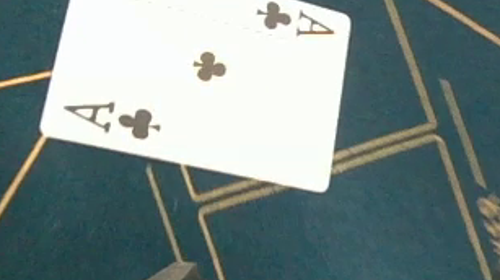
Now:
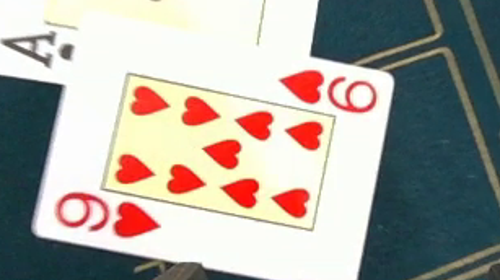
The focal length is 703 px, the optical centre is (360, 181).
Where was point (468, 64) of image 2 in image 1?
[454, 149]
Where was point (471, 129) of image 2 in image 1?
[458, 202]
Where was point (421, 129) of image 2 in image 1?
[420, 200]
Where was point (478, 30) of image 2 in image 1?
[460, 122]
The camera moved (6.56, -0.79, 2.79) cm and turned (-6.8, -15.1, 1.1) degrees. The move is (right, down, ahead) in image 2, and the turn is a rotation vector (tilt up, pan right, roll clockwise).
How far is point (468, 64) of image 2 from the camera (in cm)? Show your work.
Same point in image 1: (454, 149)
Lens distortion: small
With the camera's turn undone = (454, 149) rotated by (6.8, 15.1, -1.1) degrees = (656, 55)
Disparity in x = 656 - 468 = 188 px
Pixels from centre = 656 - 360 = 296 px
Depth = (focal length * move right - pixels from centre * move ahead) / disparity = (703 * 6.56 - 296 * 2.79) / 188 = (4611.68 - 825.84) / 188 = 3785.84 / 188 = 20.1 cm
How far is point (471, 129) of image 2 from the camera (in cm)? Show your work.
Same point in image 1: (458, 202)
Lens distortion: small
With the camera's turn undone = (458, 202) rotated by (6.8, 15.1, -1.1) degrees = (660, 112)
Disparity in x = 660 - 471 = 189 px
Pixels from centre = 660 - 360 = 300 px
Depth = (focal length * move right - pixels from centre * move ahead) / disparity = (703 * 6.56 - 300 * 2.79) / 189 = (4611.68 - 837) / 189 = 3774.68 / 189 = 20.0 cm
